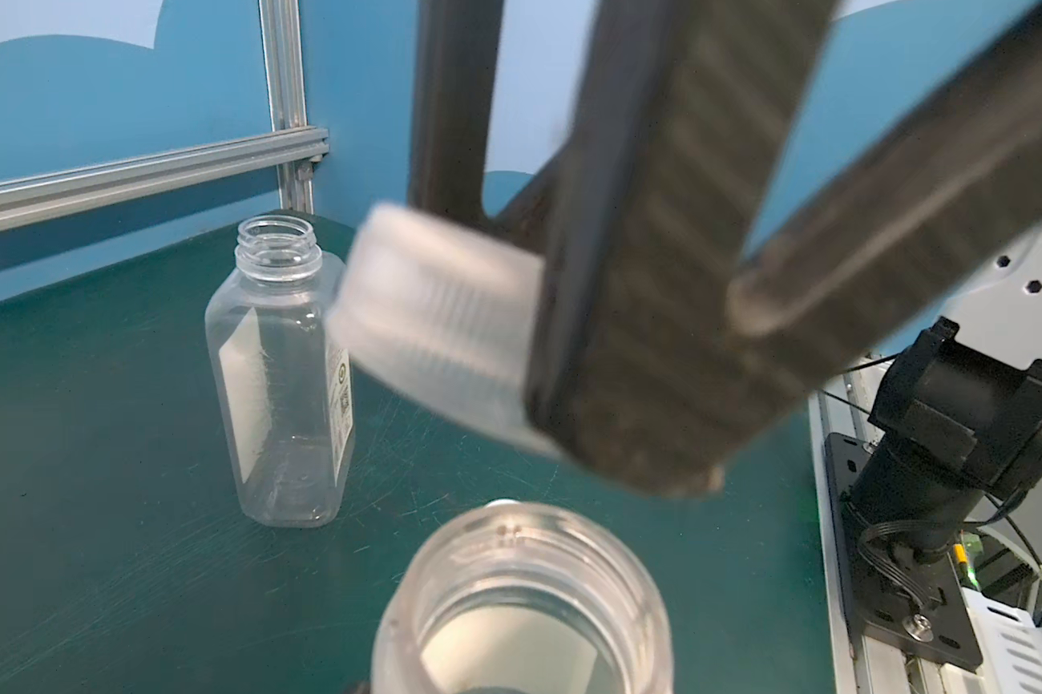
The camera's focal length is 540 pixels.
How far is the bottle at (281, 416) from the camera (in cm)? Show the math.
True size ≈ 16.0 cm
Opposite edges: (269, 215), (289, 526)
Size in the image = √((289 − 269)² + (526 − 215)²) = 312 px
Depth = focal length × true size ÷ size in the image = 540 × 16.0 ÷ 312 = 27.7 cm
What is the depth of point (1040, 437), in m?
0.28
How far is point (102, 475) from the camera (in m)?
0.32
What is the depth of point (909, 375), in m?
0.32
